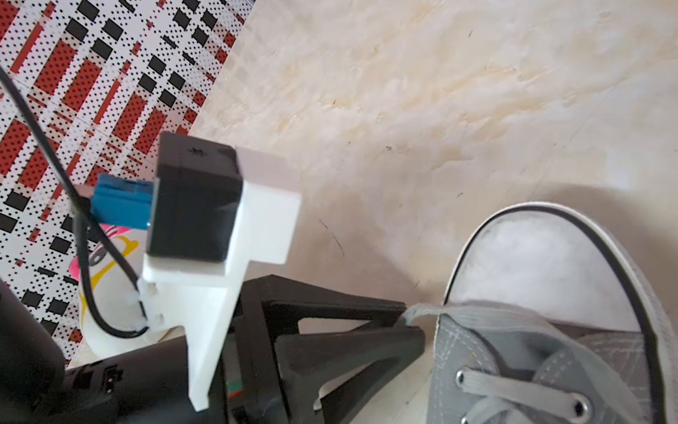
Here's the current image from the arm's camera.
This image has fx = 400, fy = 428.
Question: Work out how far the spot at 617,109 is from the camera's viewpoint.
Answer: Depth: 21cm.

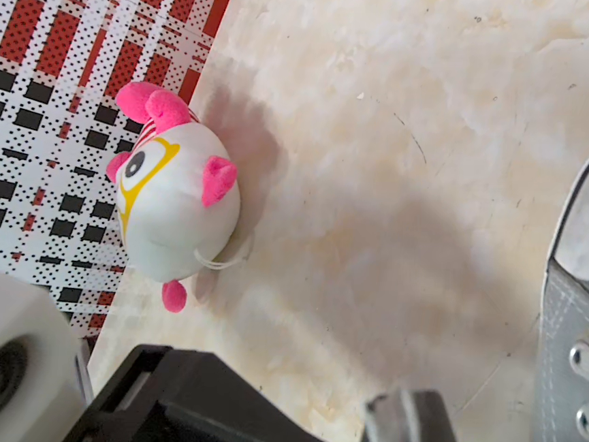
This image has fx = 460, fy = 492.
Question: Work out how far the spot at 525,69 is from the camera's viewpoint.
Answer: Depth: 21cm.

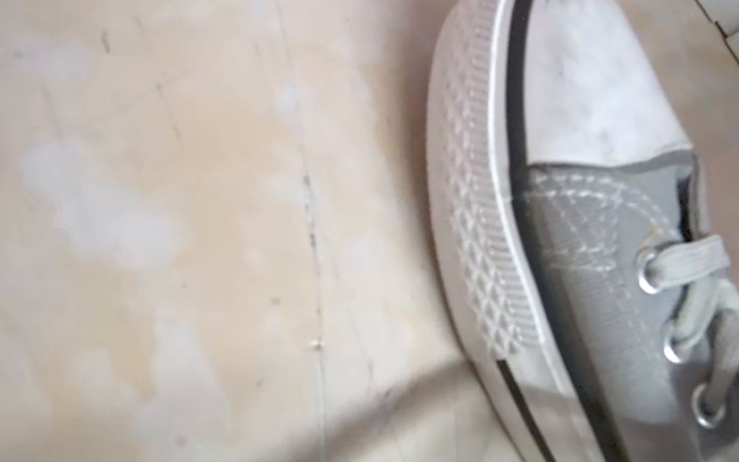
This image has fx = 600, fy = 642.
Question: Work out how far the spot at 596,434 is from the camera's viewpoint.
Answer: Depth: 12cm.

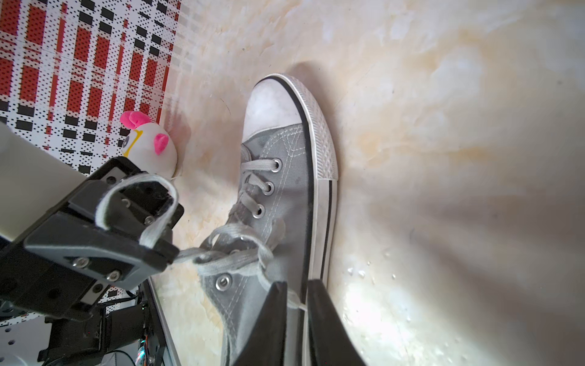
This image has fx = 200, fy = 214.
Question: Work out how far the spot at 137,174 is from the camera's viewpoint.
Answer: Depth: 18cm.

